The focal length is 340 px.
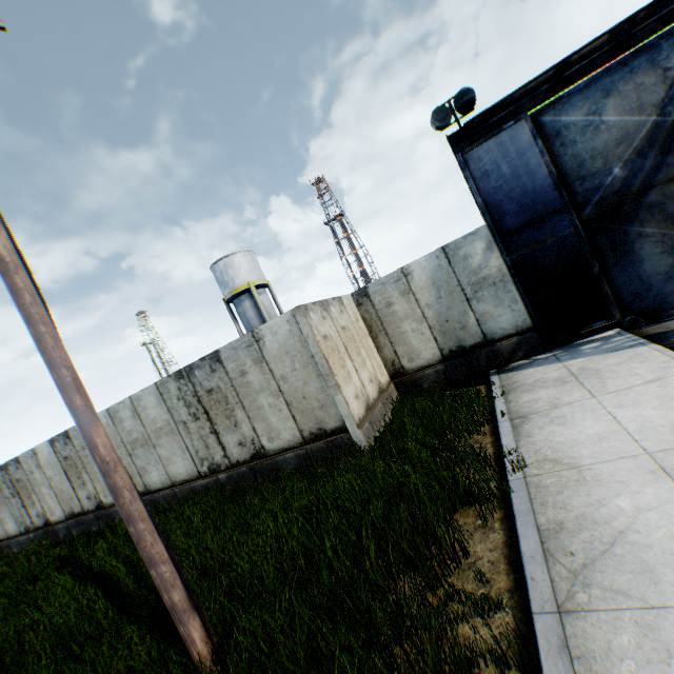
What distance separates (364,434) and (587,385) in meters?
4.27

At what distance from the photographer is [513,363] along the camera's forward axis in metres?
8.90

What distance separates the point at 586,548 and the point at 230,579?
446 centimetres

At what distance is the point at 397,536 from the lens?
4199 millimetres

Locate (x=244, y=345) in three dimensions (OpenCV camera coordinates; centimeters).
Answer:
(-219, 21, 800)

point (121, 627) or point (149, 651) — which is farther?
point (121, 627)

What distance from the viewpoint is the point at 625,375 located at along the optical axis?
5.76 meters

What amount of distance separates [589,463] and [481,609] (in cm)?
225

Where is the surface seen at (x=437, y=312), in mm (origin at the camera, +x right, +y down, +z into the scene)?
(2817, -693, 9438)

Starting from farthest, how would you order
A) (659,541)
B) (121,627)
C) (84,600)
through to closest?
(84,600)
(121,627)
(659,541)

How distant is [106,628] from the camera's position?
5.11 metres

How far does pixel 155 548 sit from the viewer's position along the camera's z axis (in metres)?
3.61

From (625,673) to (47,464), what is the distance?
52.7 ft

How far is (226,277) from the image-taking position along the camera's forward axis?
28766 millimetres

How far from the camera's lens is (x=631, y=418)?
15.1 ft

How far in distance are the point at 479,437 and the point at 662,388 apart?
2767mm

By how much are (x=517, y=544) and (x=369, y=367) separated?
19.1 feet

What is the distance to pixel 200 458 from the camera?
927 centimetres

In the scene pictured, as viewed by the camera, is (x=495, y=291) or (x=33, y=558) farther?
(x=33, y=558)

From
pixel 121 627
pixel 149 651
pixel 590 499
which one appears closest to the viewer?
pixel 590 499

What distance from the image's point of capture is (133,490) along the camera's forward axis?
365 centimetres

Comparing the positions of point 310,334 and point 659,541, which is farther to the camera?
point 310,334

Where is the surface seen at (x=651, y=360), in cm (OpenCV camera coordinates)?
(544, 41, 583)
